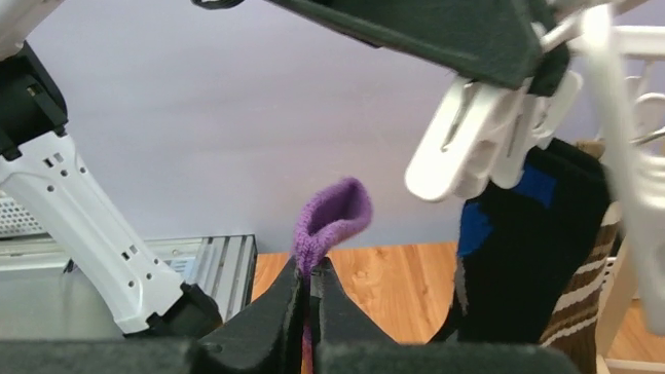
In the picture, is moving to the white clip @ (456, 154) from the centre a move away from or towards the right edge? -> towards
Is the black sock @ (531, 222) closest to the right or left edge of the photo? -> right
